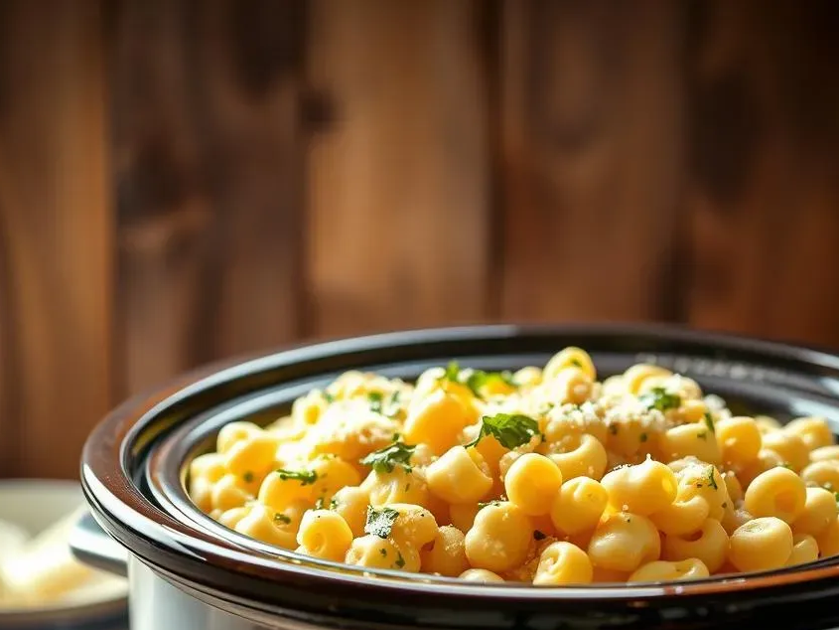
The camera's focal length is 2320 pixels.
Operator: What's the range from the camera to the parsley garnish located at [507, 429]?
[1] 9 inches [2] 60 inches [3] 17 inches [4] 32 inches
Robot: [4] 32 inches
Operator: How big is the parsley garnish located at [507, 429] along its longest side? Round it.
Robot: 1 inch
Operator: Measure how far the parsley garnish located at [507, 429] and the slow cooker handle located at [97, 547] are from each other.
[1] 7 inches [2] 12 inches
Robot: [1] 7 inches
